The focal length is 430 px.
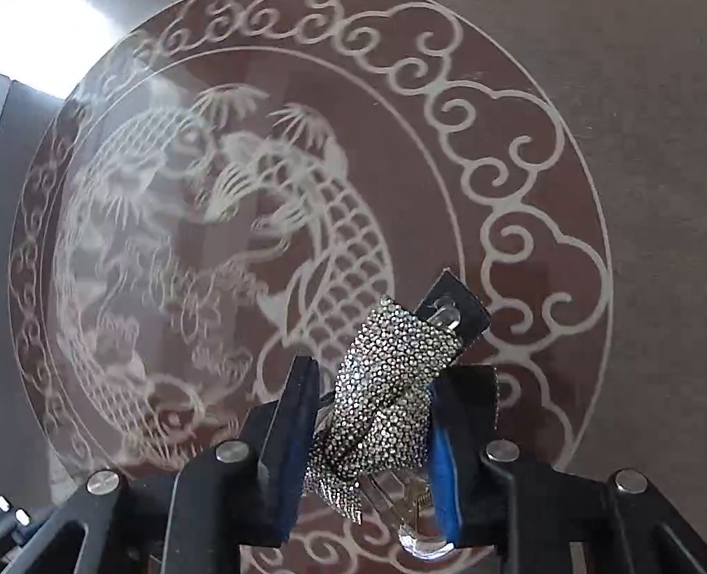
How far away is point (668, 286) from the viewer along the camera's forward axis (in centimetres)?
13.2

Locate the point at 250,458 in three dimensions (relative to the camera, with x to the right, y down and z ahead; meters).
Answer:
(-0.021, 0.034, 0.080)

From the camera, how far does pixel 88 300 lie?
0.735 ft

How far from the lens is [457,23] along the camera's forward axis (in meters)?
0.159

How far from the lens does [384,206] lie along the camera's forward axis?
0.168m

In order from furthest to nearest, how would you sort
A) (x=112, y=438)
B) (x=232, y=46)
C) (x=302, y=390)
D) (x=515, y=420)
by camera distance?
(x=112, y=438)
(x=232, y=46)
(x=515, y=420)
(x=302, y=390)

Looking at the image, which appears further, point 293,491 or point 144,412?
point 144,412

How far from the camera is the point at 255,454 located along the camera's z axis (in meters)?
0.082

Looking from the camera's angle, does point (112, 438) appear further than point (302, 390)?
Yes

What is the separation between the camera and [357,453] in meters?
0.109

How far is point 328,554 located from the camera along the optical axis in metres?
0.174

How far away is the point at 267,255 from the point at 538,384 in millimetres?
123

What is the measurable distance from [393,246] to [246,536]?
0.121m

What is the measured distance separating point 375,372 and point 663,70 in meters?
0.170

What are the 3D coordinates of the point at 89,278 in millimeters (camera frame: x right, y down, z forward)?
(-159, -3, 224)

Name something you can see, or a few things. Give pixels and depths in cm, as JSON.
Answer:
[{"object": "rhinestone bow hair clip", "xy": [391, 374], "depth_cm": 11.5}]

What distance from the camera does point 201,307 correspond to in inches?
7.68

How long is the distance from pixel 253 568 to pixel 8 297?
273 mm
